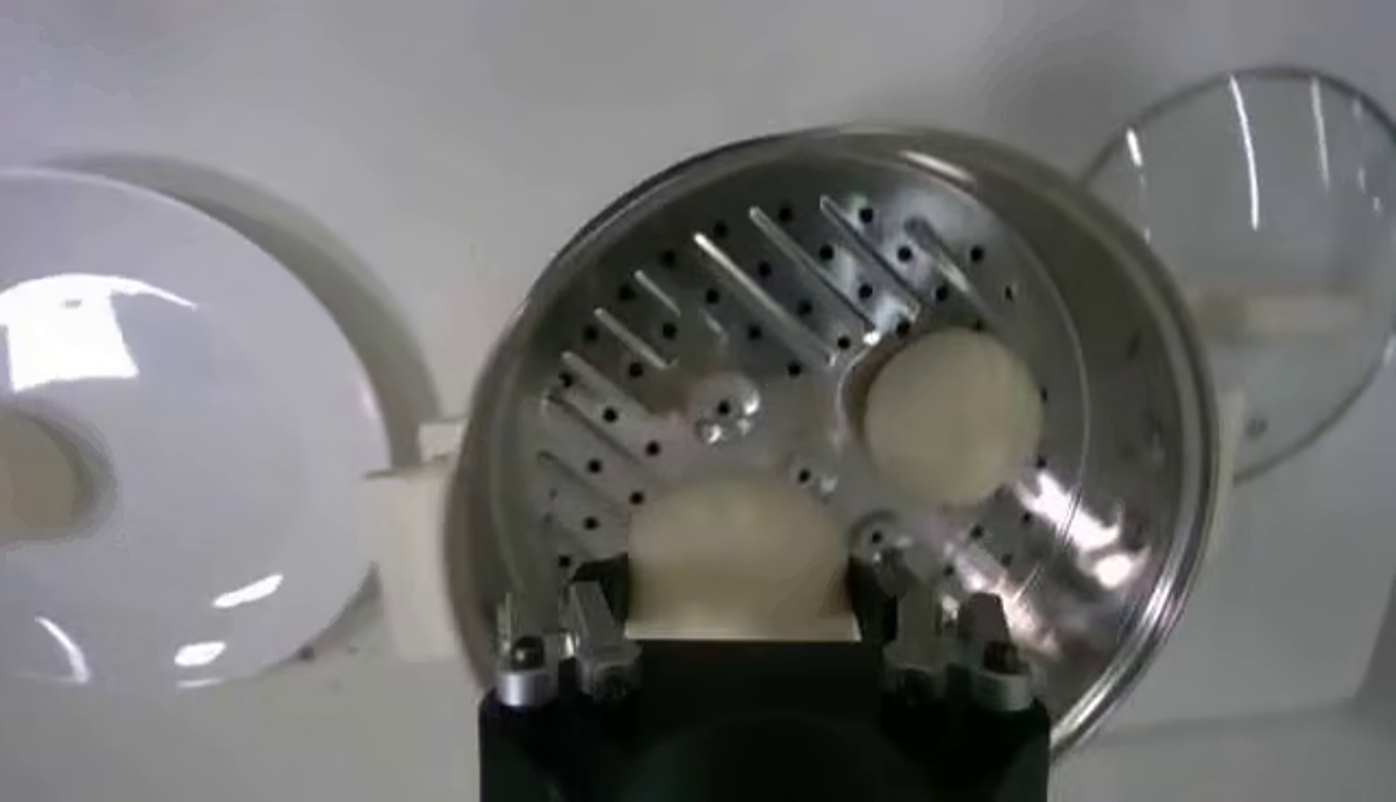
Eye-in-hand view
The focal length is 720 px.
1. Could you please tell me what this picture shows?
A black gripper holds a pale, rounded bun-like item over a metal steamer that has another one inside, with a white dish to the left and a clear lid to the right.
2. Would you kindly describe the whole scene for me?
A round metal steamer with a perforated base sits in the middle of a pale surface, with one pale, rounded item resting in it and another held by a black gripper. To the left is a shiny white dish with a similar pale item on it, partly cut off by the edge of the photo. To the right is a round, transparent lid with a thin rim.
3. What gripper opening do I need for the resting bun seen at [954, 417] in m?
~0.073 m
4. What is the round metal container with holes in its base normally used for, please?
Steaming food.
